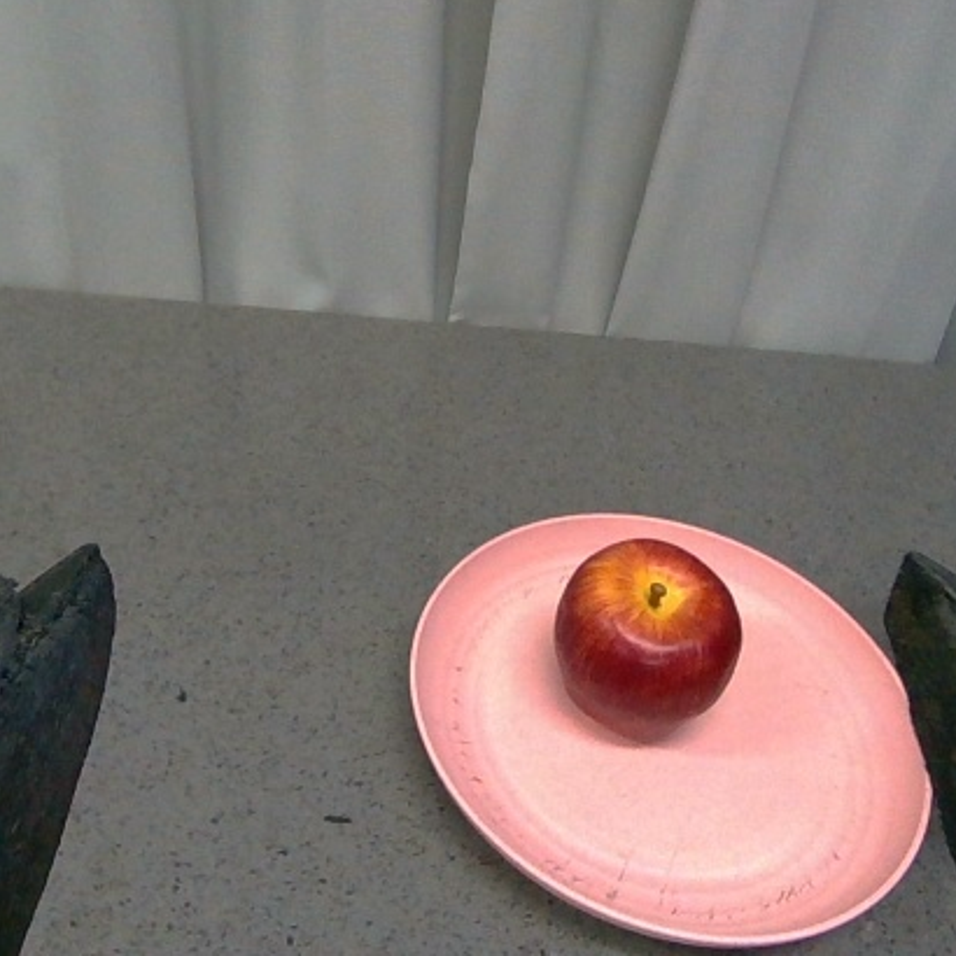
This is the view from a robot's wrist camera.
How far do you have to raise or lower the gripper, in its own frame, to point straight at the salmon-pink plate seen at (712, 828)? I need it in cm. 27.1 cm down
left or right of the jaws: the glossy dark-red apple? right
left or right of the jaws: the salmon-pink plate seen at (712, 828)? right
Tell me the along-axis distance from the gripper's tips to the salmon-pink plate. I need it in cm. approx. 16.4 cm
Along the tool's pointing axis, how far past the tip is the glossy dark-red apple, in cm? approx. 20.4 cm
